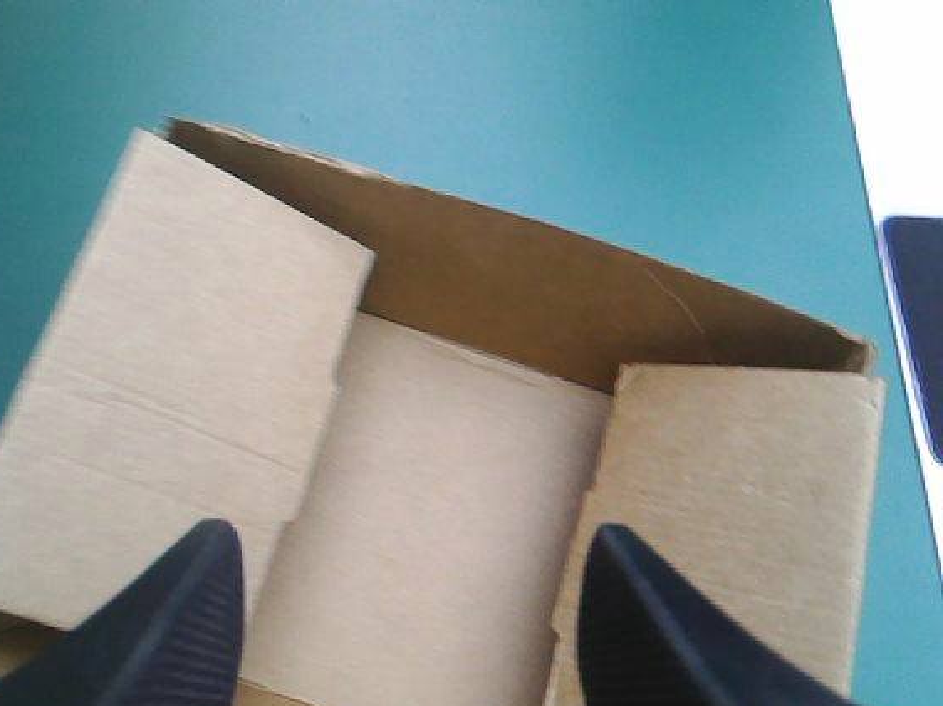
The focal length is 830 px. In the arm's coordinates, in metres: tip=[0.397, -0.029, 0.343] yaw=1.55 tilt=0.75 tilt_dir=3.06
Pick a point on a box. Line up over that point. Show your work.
Box: pixel (356, 364)
Going straight down, the gripper lands at: (366, 658)
Gap right in the picture ≈ -0.010 m
Gap up in the picture ≈ 0.137 m
Picture right, in the arm's axes = (cos(yaw), sin(yaw)) = (cos(1.55), sin(1.55)) = (0.021, 1.000)
Picture up, in the arm's axes = (-sin(yaw), cos(yaw)) = (-1.000, 0.021)
Move = gap right × picture right + gap up × picture up = -0.010 × (0.021, 1.000) + 0.137 × (-1.000, 0.021) = (-0.137, -0.007) m
Target = tip + move = (0.397, -0.029) + (-0.137, -0.007) = (0.260, -0.036) m
Length of the move = √((-0.137)² + (-0.007)²) = 0.137 m
Lined up to begin with (within 0.02 m)? 0.137 ≥ 0.02, so no
